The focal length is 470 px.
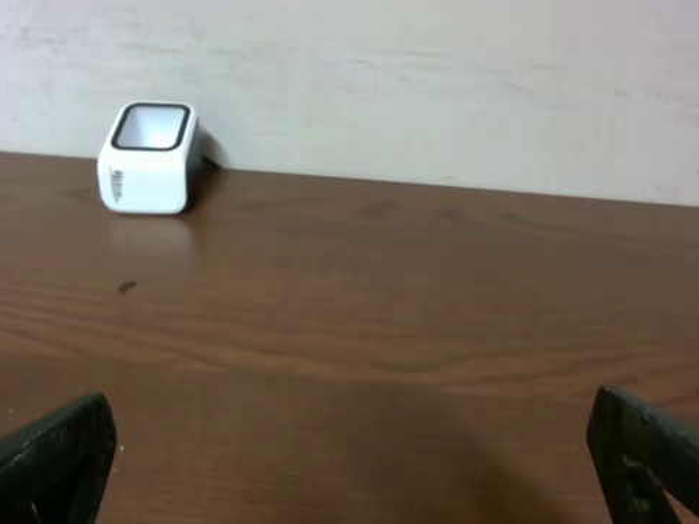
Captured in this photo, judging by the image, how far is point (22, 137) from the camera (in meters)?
0.605

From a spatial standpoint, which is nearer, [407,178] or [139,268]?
[139,268]

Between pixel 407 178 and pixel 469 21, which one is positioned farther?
pixel 407 178

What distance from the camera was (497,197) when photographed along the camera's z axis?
0.590 metres

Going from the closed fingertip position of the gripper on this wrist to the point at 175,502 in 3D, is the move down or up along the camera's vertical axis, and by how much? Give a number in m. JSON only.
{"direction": "down", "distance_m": 0.089}

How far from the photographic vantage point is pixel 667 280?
1.486ft

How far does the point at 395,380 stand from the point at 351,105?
0.360 meters

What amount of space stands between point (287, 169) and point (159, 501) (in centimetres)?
44.1

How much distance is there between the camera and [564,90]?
0.539 metres

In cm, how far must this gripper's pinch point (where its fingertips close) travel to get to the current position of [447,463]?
20.1

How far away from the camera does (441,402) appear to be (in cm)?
30.7

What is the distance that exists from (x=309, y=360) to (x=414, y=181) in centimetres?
34.3

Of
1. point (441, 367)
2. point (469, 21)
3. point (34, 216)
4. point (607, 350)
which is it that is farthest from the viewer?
point (469, 21)

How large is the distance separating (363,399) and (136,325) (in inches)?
7.03

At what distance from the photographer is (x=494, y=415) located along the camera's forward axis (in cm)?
30.1

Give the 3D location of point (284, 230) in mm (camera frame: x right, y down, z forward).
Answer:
(-66, -32, 484)

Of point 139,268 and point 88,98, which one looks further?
point 88,98

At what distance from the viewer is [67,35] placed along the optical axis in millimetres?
537

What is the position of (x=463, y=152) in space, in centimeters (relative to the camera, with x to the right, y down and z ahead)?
(14.1, -13.5, 58.3)

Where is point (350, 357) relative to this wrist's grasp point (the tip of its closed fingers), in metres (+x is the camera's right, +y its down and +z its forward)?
(0.002, 0.033, 0.241)

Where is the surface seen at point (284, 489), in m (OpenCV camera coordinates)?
(-0.034, 0.121, 0.249)

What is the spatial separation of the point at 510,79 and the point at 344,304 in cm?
34.0

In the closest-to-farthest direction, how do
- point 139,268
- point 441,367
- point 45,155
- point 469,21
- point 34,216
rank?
point 441,367, point 139,268, point 34,216, point 469,21, point 45,155

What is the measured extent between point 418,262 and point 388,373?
0.151 metres

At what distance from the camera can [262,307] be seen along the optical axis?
37.6cm

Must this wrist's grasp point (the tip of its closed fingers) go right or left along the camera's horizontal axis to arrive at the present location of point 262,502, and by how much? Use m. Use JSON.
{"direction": "left", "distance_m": 0.043}

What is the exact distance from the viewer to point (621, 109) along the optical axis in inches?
21.51
